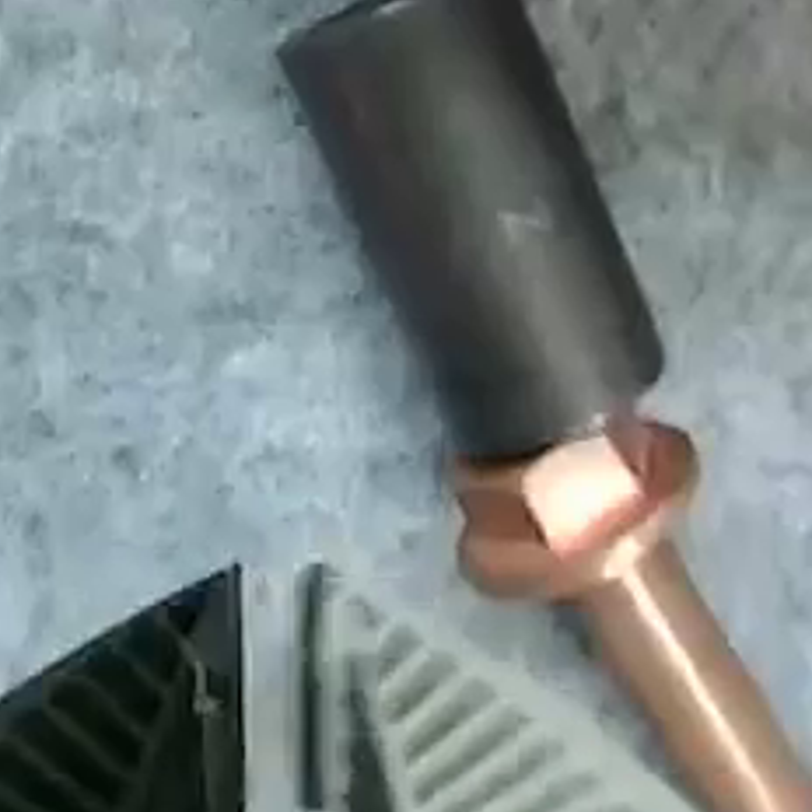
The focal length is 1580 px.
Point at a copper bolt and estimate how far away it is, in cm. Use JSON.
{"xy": [691, 677], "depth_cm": 12.9}
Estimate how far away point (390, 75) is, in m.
0.111
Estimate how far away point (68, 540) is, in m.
0.137
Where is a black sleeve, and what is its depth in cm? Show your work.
Pixel: (481, 211)
Endpoints: (369, 261), (590, 165)
Size in the image = sqrt((590 - 369)^2 + (261 - 165)^2) = 241 px
Physical size: about 1.8 cm
Depth = focal length * physical size / size in the image = 1580 * 1.8 / 241 = 11.8 cm
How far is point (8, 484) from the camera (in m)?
0.135
